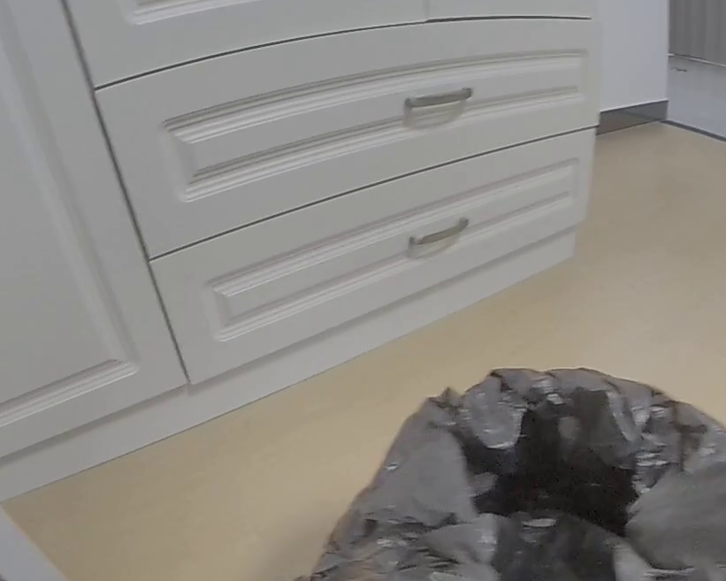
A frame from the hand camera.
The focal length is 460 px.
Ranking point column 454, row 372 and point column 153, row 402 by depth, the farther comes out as point column 454, row 372.
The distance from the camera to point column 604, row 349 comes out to 0.711m.
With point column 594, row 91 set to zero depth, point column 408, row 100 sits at -0.229m.
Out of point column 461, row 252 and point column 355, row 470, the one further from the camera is point column 461, row 252.
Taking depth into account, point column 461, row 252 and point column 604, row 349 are 0.270m apart.
